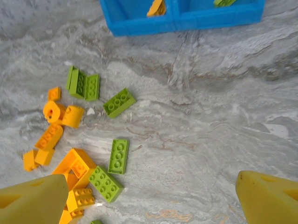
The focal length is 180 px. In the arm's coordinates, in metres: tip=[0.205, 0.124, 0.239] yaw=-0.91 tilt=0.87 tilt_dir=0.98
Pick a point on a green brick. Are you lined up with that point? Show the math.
Green brick: pixel (119, 156)
Going straight down, the gripper lands at: (201, 181)
Offset right in the image ≈ -0.147 m
Offset up in the image ≈ 0.050 m
Image right, in the arm's axes = (cos(yaw), sin(yaw)) = (cos(-0.91), sin(-0.91)) = (0.614, -0.790)
Image up, in the arm's axes = (-sin(yaw), cos(yaw)) = (0.790, 0.614)
Move = offset right * image right + offset up * image up = -0.147 * (0.614, -0.790) + 0.050 * (0.790, 0.614) = (-0.051, 0.147) m
Goal = tip + move = (0.205, 0.124) + (-0.051, 0.147) = (0.154, 0.271) m
Distance to move = sqrt((-0.051)^2 + 0.147^2) = 0.156 m
Lined up (within 0.02 m)? 0.156 >= 0.02, so no
